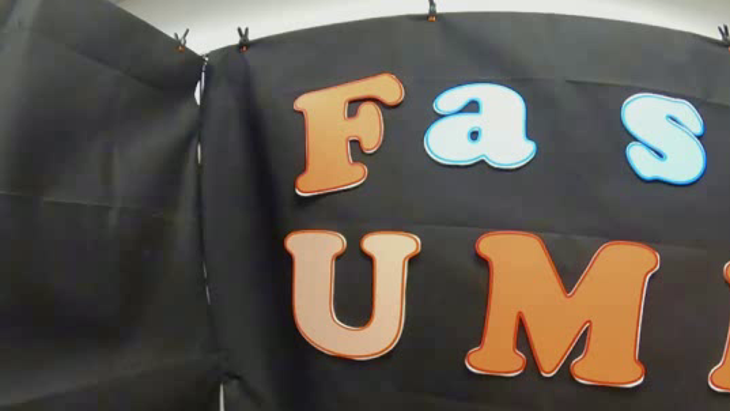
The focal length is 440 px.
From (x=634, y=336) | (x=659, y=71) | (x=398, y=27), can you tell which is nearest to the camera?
(x=634, y=336)

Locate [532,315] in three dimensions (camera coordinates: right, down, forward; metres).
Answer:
(0.322, 0.222, 0.760)

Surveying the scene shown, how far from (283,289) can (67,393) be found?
58.2 centimetres

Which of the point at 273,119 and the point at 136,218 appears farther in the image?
the point at 273,119

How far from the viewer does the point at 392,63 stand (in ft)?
3.336

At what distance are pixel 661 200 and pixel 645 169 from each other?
7.9 centimetres

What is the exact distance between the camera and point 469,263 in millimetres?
830

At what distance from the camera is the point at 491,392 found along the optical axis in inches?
29.68

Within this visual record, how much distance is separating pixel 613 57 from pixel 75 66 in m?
1.154

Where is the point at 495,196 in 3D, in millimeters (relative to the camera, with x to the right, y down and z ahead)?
(259, -29, 850)

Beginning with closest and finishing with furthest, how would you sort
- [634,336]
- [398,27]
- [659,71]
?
1. [634,336]
2. [659,71]
3. [398,27]

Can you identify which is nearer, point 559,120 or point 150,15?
point 559,120

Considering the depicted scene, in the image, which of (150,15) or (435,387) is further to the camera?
(150,15)

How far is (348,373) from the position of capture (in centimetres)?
89.3

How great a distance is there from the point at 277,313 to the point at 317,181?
0.383 metres

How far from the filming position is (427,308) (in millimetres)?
842

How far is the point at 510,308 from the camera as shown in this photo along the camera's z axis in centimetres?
77.7

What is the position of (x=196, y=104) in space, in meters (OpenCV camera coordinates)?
(-0.474, -0.360, 1.176)

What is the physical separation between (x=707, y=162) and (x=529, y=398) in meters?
0.688

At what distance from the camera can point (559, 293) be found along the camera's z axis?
751 millimetres

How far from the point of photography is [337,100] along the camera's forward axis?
1.035 m

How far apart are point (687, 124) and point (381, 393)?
0.968 metres

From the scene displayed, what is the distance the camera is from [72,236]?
0.693 metres
